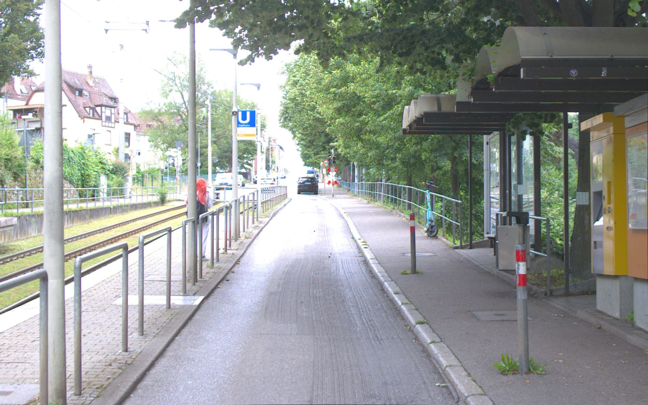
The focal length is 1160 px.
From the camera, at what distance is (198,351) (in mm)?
10162

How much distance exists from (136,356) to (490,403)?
3380 mm

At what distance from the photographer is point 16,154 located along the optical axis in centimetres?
4910

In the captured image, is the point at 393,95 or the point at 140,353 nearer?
the point at 140,353

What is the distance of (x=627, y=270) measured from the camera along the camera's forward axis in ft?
36.2

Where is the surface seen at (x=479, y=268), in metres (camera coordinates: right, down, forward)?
(2.52, 1.11, 18.54)

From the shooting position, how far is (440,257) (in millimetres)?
20921

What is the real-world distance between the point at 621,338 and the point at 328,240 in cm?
1595

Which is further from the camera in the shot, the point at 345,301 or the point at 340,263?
the point at 340,263

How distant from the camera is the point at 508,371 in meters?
8.64

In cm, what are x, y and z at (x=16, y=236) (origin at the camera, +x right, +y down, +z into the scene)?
(-997, 122, 3770)

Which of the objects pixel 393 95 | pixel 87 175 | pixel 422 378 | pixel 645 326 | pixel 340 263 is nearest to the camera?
pixel 422 378

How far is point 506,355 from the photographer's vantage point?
9.64 meters

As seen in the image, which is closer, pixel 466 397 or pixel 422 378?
pixel 466 397

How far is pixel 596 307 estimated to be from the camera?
41.4 ft

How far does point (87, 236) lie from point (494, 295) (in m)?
29.4

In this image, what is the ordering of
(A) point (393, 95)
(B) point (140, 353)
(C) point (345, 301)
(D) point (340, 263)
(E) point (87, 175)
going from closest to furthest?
1. (B) point (140, 353)
2. (C) point (345, 301)
3. (D) point (340, 263)
4. (A) point (393, 95)
5. (E) point (87, 175)

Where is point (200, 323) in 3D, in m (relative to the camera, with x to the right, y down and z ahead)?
(-1.27, 1.30, 12.08)

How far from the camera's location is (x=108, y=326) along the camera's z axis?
11506mm

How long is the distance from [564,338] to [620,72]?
2.54 m

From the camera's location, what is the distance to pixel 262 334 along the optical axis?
440 inches

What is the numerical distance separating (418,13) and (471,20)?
81 cm

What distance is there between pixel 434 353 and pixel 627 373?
7.29ft
